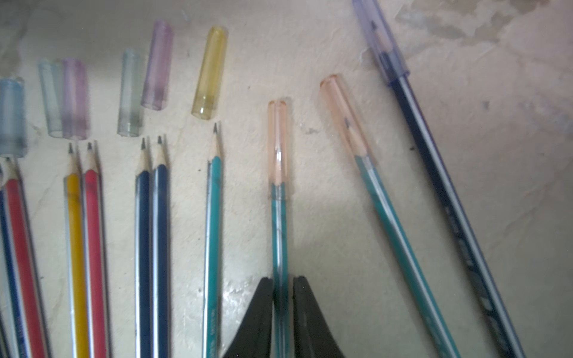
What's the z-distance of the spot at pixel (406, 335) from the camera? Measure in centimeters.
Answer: 9.4 cm
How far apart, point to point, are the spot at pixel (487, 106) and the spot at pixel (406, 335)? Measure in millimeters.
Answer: 109 mm
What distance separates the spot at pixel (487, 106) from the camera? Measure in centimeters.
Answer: 9.6 cm
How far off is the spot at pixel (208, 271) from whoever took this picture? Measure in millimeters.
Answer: 102 mm
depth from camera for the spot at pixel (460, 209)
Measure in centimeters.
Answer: 8.9 cm
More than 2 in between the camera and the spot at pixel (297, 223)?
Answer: Yes
